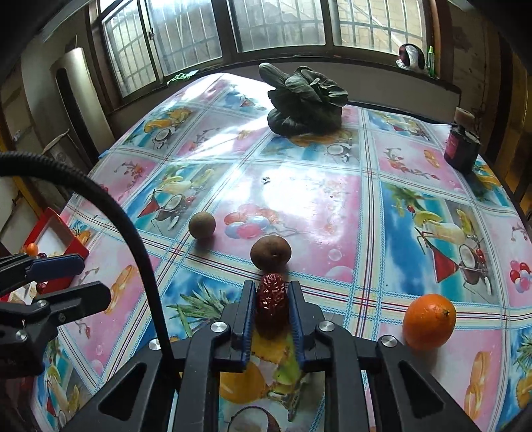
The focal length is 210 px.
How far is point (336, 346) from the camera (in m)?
0.065
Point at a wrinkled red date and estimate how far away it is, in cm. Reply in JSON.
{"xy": [272, 297], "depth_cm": 11.4}
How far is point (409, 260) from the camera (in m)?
0.128
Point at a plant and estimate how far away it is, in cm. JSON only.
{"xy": [307, 101], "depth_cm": 25.4}
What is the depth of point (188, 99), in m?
0.345
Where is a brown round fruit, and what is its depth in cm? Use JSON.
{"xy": [270, 254], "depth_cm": 12.7}
